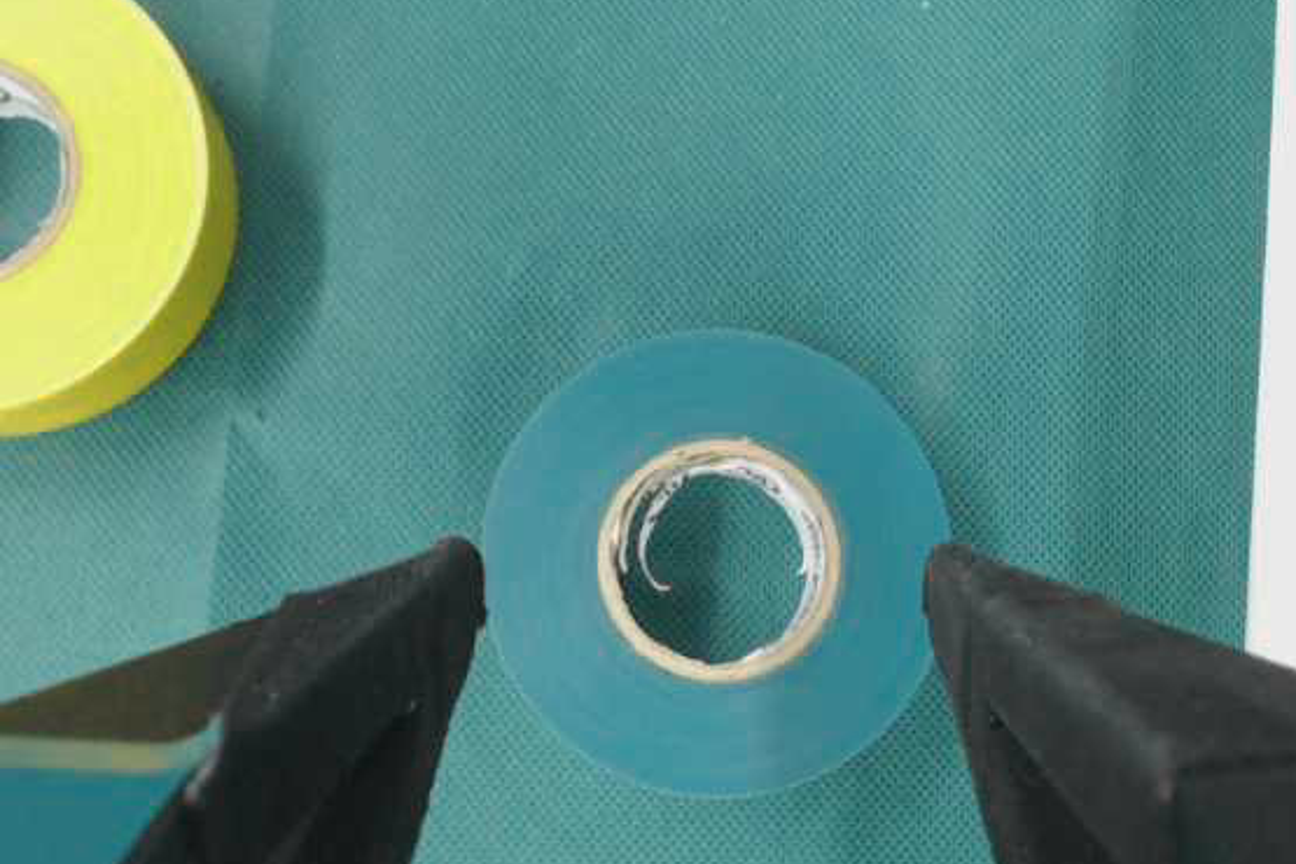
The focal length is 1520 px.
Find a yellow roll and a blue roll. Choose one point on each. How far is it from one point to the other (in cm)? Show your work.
Yellow roll: pixel (110, 290), depth ≈ 22.4 cm
Blue roll: pixel (764, 722), depth ≈ 22.7 cm
Offset in the image plane ≈ 11.6 cm
Depth offset = 22.7 - 22.4 = 0.3 cm
Total distance = √(offset in the image plane² + depth offset²) = √(11.6² + 0.3²) = 11.6 cm
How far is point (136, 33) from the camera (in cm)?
22.9
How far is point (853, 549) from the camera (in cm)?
23.1
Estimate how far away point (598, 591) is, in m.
0.227
